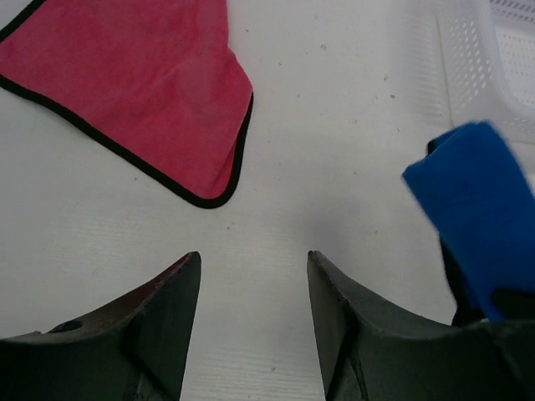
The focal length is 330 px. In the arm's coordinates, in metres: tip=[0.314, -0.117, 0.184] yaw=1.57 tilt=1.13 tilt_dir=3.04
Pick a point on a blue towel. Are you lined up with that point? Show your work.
Blue towel: pixel (471, 188)
Going straight down, the gripper lands at: (224, 277)
Gap right in the image ≈ 0.134 m
Gap up in the image ≈ 0.045 m
Image right, in the arm's axes = (cos(yaw), sin(yaw)) = (cos(1.57), sin(1.57)) = (0.001, 1.000)
Image up, in the arm's axes = (-sin(yaw), cos(yaw)) = (-1.000, 0.001)
Move = gap right * image right + gap up * image up = 0.134 * (0.001, 1.000) + 0.045 * (-1.000, 0.001) = (-0.045, 0.134) m
Target = tip + move = (0.314, -0.117) + (-0.045, 0.134) = (0.269, 0.017) m
Length of the move = sqrt((-0.045)^2 + 0.134^2) = 0.141 m
Lined up (within 0.02 m)? 0.141 >= 0.02, so no
